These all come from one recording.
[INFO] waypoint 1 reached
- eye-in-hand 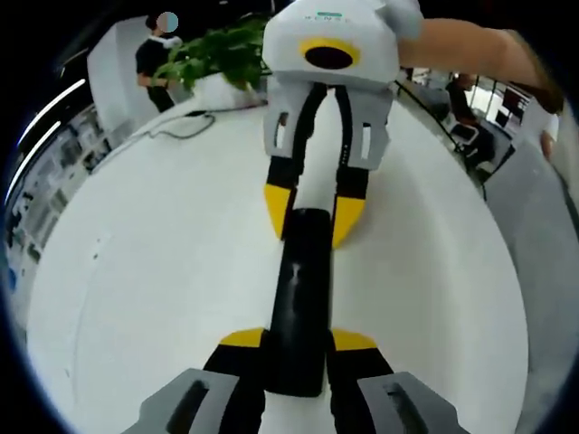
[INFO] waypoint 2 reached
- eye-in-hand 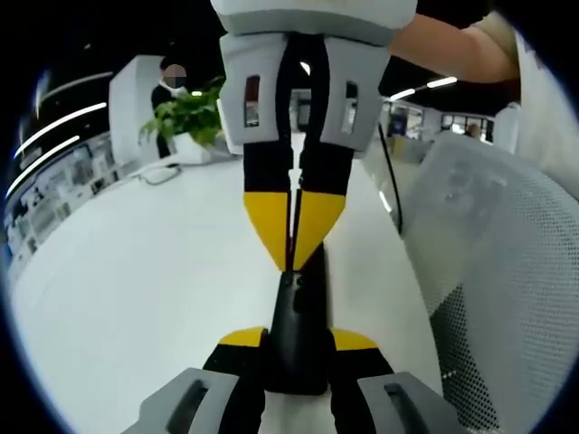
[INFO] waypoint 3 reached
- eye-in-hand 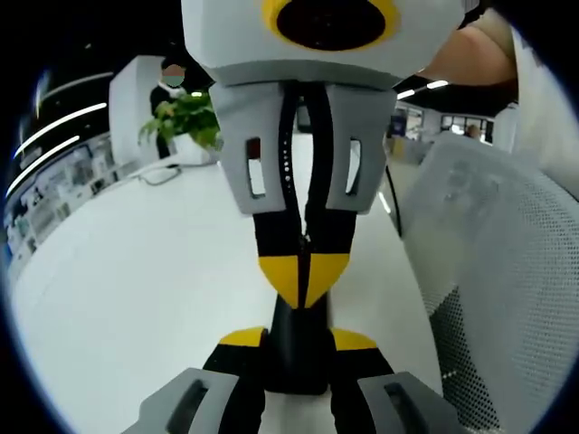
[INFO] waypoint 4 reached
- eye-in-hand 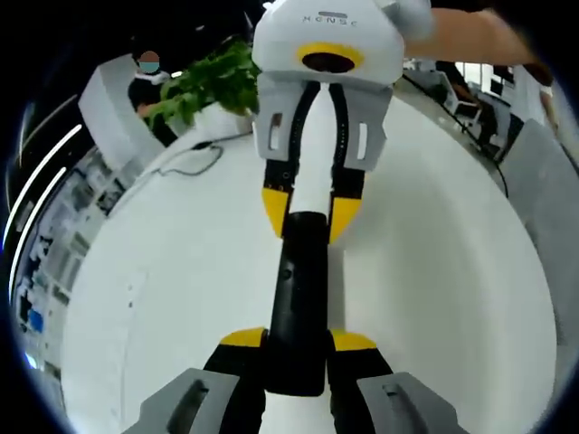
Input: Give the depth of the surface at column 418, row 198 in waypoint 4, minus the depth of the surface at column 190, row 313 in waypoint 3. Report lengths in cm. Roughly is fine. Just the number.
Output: 7
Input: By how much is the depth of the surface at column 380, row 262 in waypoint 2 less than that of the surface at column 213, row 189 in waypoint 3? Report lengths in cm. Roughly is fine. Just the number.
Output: 19
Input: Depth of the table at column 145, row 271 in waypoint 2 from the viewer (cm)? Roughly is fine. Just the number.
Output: 17
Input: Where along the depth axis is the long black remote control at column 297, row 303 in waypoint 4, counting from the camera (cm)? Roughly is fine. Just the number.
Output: 12
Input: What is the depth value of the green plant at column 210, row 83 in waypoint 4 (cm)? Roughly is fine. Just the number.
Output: 33
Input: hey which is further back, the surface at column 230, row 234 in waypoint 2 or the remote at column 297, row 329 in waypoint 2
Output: surface at column 230, row 234 in waypoint 2
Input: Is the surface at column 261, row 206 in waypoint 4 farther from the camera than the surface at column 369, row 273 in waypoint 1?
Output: Yes
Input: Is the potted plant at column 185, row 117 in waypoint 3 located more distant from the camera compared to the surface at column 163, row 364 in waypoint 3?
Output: Yes
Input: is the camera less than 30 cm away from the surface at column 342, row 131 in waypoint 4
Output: Yes
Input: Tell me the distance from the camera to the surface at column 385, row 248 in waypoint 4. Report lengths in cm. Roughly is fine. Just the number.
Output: 18
